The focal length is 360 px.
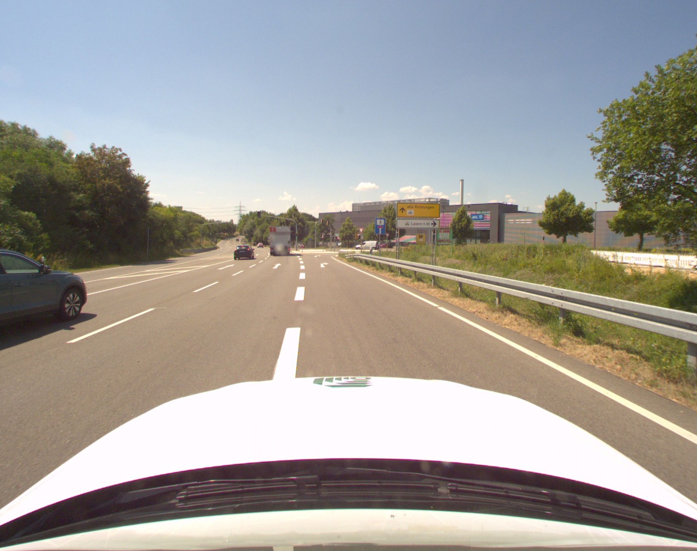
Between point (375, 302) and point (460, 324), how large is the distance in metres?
2.82

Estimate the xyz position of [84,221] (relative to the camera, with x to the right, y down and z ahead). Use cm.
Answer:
(-2297, -461, 2983)

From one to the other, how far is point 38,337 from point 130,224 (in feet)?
118

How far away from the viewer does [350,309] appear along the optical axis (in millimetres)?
8267

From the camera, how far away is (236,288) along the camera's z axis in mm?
12614

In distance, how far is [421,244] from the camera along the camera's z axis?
4633 cm

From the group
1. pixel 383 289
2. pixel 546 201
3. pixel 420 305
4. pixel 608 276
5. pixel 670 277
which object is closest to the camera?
pixel 420 305

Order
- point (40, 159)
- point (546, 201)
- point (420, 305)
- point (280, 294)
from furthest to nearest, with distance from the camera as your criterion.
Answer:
point (546, 201)
point (40, 159)
point (280, 294)
point (420, 305)

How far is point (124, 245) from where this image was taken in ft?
116

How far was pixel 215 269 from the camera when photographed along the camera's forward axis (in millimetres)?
22244

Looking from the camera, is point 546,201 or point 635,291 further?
point 546,201

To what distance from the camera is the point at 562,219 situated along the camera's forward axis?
5990 cm

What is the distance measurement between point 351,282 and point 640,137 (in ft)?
31.7

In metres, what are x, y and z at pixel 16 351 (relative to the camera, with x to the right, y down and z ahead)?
(-4.90, 1.10, 5.23)

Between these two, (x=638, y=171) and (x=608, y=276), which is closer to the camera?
(x=638, y=171)

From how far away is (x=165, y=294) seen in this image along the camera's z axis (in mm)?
11376

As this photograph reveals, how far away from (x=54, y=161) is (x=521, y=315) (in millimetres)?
42622

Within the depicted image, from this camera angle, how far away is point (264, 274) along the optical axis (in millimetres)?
17911

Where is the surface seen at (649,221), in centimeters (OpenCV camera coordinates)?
(868, -157, 1050)

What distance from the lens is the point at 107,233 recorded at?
3291 centimetres

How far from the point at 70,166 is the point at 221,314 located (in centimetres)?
3184

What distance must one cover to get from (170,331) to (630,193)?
531 inches

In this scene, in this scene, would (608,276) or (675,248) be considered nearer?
(675,248)
